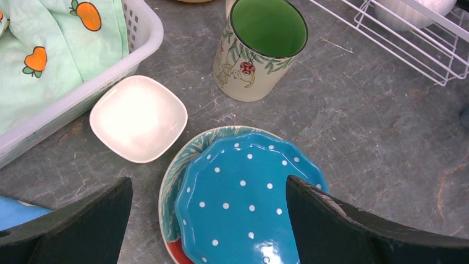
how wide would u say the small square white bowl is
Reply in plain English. 10.2 centimetres or so.
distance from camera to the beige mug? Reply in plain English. It's 38.8 centimetres away.
